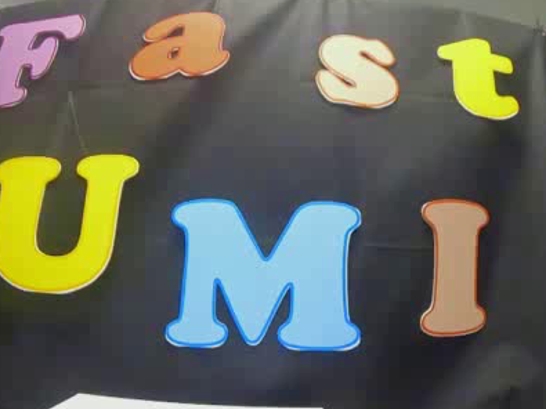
In this image, the depth of point (x=302, y=231) is roughly 789mm.
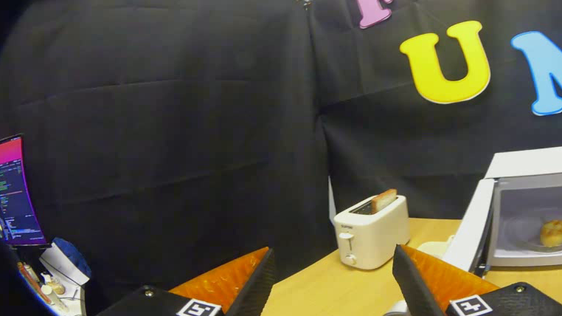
In this image, the depth of the white toaster at (x=370, y=231) is roughly 448mm.
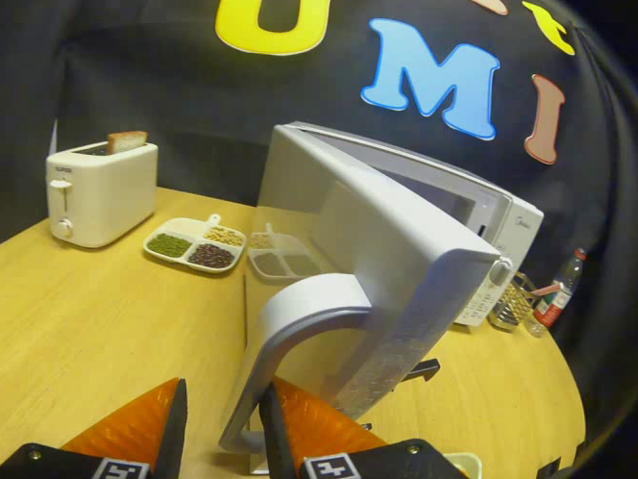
In this image, the depth of the tabletop at (x=30, y=333) is roughly 211mm.
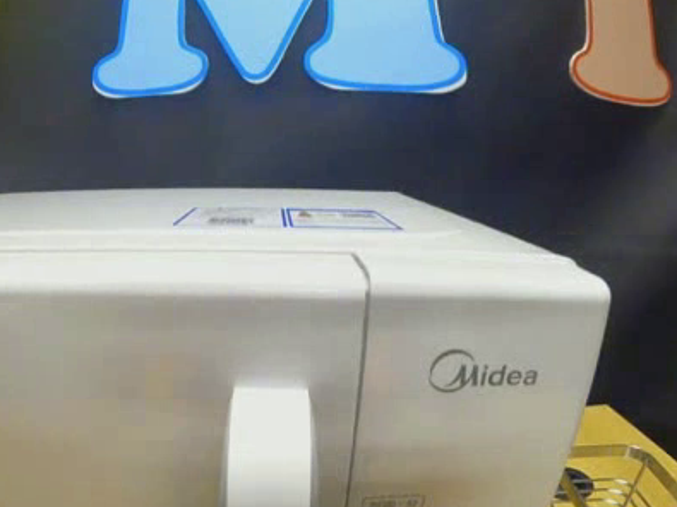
In this image, the depth of point (x=415, y=83) is roughly 487mm.
